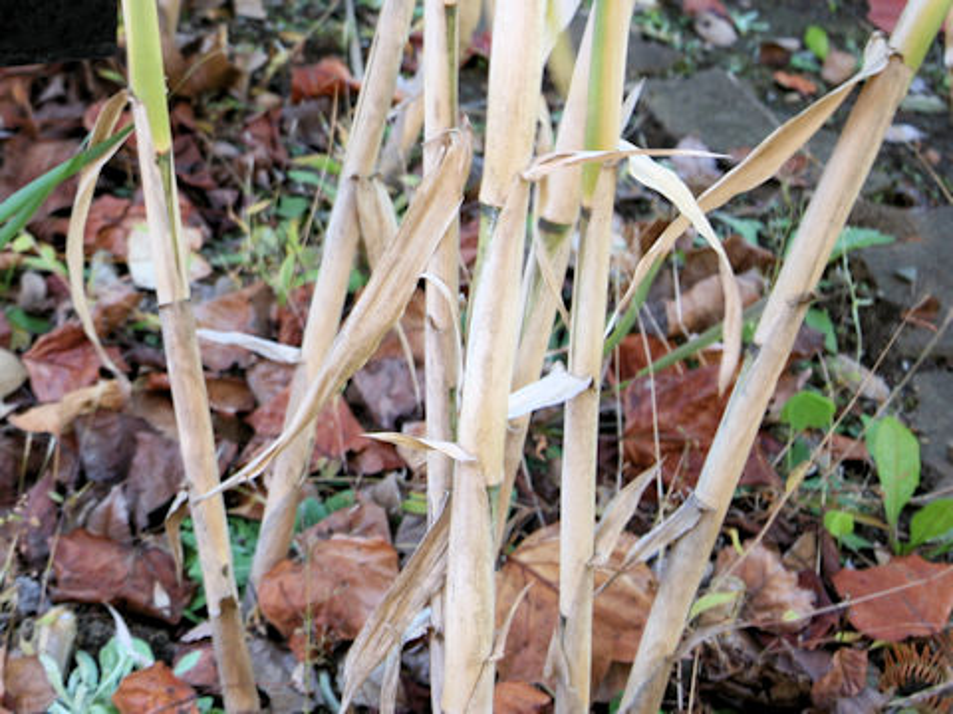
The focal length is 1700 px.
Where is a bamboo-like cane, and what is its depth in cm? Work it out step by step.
Location: (556, 258)
Edge pixels: (497, 540), (592, 16)
Size in the image = √((592 − 497)² + (540 − 16)²) = 533 px
Physical size ≈ 32.8 cm
Depth = focal length × physical size ÷ size in the image = 1700 × 32.8 ÷ 533 = 104.6 cm
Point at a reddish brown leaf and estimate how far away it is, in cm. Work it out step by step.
Location: (544, 607)
Edge pixels: (497, 609), (650, 605)
Size in the image = √((650 − 497)² + (609 − 605)²) = 153 px
Physical size ≈ 12.4 cm
Depth = focal length × physical size ÷ size in the image = 1700 × 12.4 ÷ 153 = 137.8 cm
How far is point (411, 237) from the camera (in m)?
0.958
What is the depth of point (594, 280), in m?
1.000
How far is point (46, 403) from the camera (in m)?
1.624
